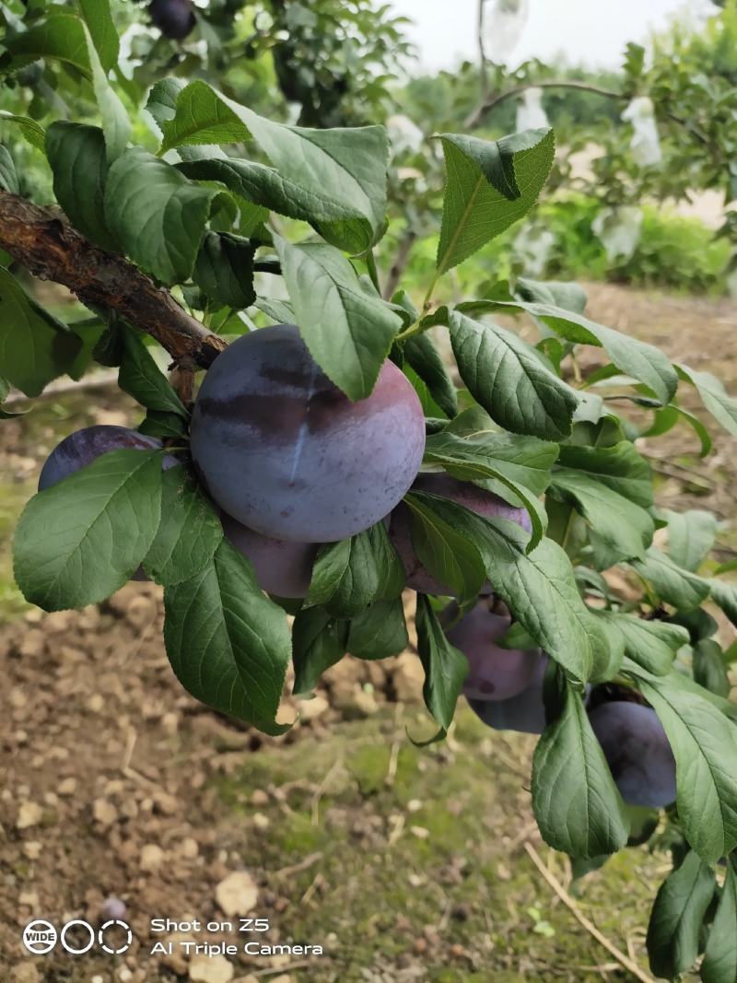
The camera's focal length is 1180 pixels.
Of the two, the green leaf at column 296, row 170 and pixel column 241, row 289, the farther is pixel column 241, row 289.
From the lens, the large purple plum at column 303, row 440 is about 0.35m away.
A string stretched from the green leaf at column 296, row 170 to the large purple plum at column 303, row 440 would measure 0.08m.
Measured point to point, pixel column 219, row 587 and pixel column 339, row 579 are 0.04m apart.
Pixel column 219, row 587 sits 0.38m from the camera.
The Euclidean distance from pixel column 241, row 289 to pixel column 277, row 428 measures 0.05m.
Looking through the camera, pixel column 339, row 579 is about 0.40m away.
